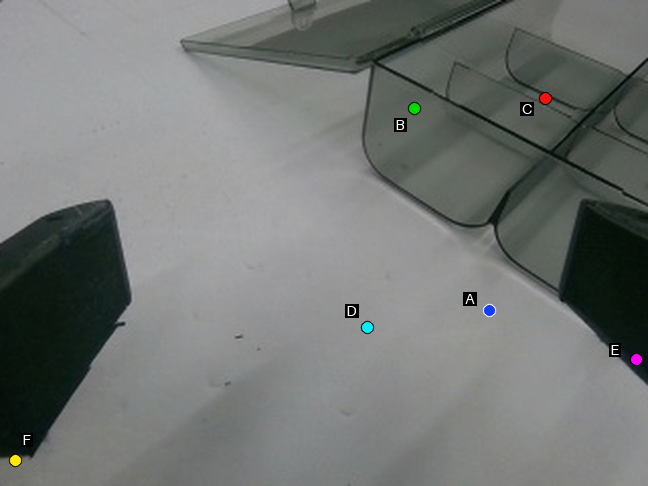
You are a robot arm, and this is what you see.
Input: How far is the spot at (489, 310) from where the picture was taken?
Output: 5.6 inches.
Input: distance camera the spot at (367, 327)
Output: 5.3 inches.
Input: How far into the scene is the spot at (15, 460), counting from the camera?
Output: 4.1 inches.
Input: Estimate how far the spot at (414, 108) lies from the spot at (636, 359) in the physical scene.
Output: 4.2 inches.
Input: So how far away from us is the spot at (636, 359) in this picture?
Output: 2.4 inches.
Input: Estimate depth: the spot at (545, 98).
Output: 9.2 inches.
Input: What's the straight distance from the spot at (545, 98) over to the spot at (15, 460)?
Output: 10.5 inches.
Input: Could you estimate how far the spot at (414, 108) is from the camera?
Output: 5.8 inches.
